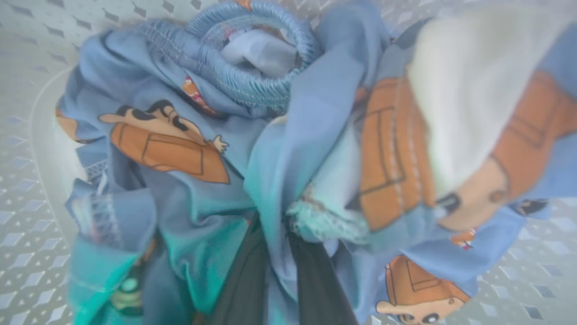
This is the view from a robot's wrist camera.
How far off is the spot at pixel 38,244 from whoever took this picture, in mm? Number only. 90
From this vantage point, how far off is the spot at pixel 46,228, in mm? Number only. 93
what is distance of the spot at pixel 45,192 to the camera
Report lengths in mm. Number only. 93
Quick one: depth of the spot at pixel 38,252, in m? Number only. 0.090
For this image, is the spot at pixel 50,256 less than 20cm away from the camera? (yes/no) Yes.
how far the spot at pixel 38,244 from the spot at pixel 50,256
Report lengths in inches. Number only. 0.3
